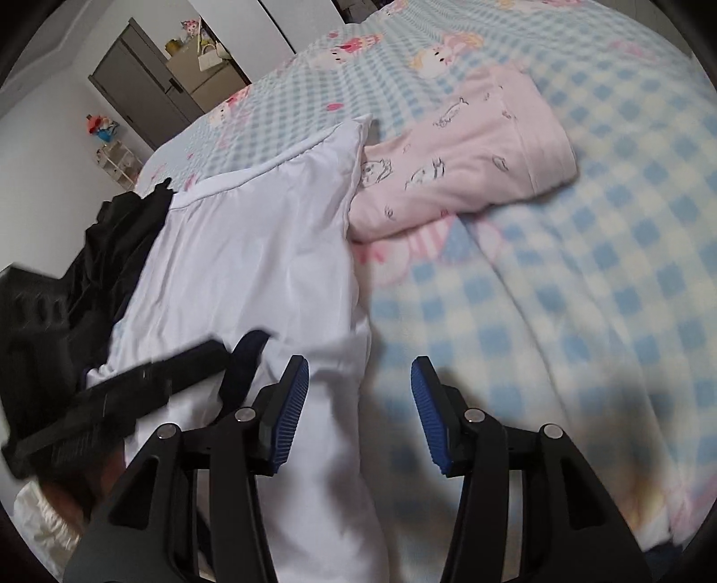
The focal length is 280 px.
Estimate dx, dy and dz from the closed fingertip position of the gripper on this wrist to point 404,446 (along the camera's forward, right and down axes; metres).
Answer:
(-0.011, 0.022, 0.040)

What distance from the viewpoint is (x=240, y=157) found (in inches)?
16.55

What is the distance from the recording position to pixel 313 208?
9.93 inches

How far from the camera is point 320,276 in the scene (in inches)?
7.12

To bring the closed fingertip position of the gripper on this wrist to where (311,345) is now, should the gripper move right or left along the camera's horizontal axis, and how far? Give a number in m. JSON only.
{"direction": "left", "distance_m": 0.027}

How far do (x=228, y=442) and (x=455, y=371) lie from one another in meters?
0.10

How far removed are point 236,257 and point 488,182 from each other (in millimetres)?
245

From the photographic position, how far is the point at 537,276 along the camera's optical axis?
0.12 meters

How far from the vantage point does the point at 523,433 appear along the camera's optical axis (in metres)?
0.07

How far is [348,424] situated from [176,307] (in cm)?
27.5

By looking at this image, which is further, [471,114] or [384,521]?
[471,114]

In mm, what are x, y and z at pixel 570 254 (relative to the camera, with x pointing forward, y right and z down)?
(125, 125, -21)

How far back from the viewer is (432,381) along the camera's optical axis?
96 millimetres

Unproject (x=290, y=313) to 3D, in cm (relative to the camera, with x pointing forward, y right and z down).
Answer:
(18.7, -4.6, 1.5)

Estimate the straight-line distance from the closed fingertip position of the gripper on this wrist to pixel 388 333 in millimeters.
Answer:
32

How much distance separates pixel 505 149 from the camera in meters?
0.15

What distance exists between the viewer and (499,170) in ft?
0.50

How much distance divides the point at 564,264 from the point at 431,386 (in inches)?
4.13

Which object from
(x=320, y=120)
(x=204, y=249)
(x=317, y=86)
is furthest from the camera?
(x=317, y=86)

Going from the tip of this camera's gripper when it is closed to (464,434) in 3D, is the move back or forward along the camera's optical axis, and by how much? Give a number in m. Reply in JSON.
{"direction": "back", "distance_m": 0.058}

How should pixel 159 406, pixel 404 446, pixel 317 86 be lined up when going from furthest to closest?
pixel 317 86, pixel 404 446, pixel 159 406

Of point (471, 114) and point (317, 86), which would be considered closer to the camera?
point (471, 114)

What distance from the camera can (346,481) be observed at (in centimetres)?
10.9

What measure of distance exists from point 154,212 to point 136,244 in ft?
0.32

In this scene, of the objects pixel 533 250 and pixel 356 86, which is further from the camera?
pixel 356 86

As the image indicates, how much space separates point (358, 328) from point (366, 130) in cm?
25.1

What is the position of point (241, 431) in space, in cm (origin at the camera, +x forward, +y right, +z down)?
(6.7, -3.4, 4.1)
